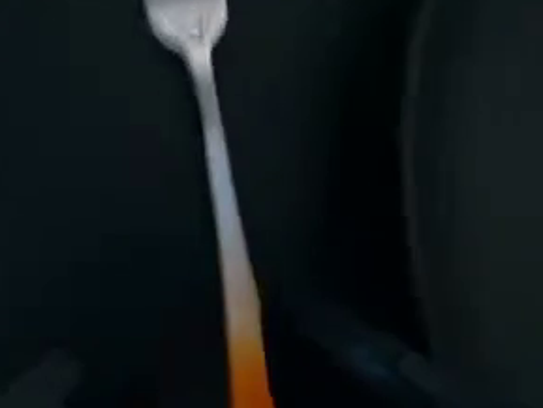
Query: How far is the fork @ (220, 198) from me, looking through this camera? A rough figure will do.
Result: Close to 15 cm.
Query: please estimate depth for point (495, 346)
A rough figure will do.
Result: The camera is 17 cm from point (495, 346).
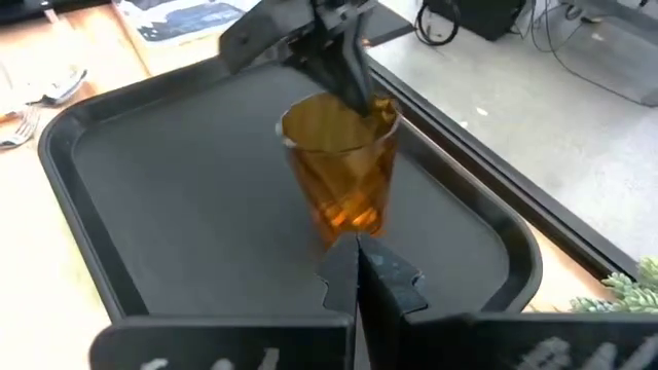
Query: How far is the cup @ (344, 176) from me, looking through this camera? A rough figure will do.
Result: Close to 25 cm.
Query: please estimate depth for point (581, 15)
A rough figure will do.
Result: The camera is 250 cm from point (581, 15).
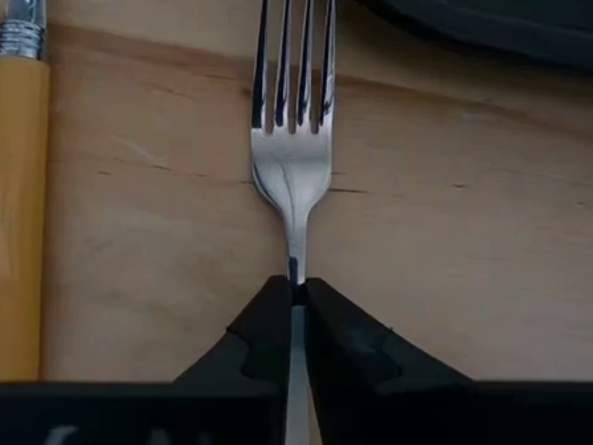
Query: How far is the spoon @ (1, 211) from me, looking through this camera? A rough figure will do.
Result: Close to 9 cm.
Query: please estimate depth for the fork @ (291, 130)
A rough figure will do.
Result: The camera is 11 cm from the fork @ (291, 130).
